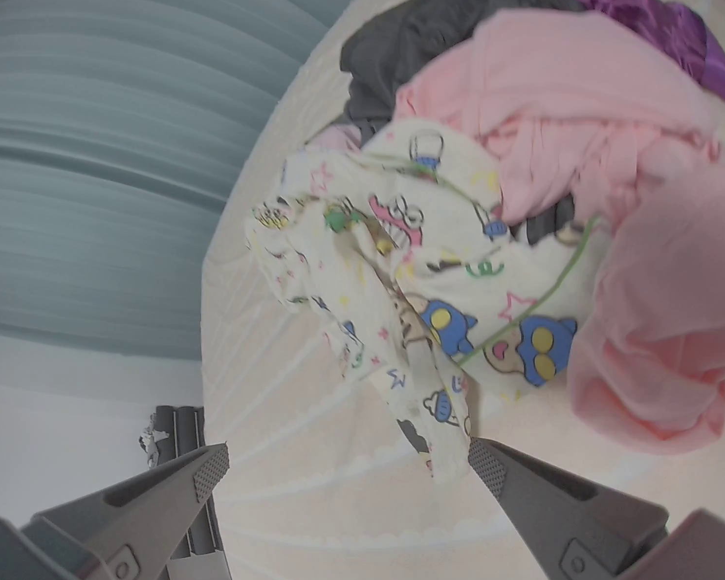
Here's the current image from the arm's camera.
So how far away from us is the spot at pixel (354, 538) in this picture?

approximately 0.182 meters

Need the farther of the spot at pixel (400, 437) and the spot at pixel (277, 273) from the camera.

the spot at pixel (277, 273)

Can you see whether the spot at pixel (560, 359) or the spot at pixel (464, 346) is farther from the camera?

the spot at pixel (464, 346)

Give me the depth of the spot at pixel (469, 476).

approximately 0.140 meters

